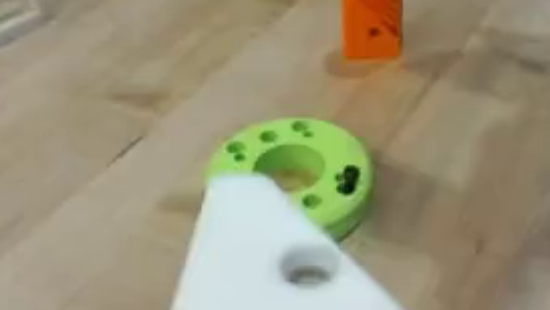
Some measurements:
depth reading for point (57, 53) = 529 mm
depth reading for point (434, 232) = 375 mm
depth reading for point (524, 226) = 372 mm
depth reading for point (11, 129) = 469 mm
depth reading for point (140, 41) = 533 mm
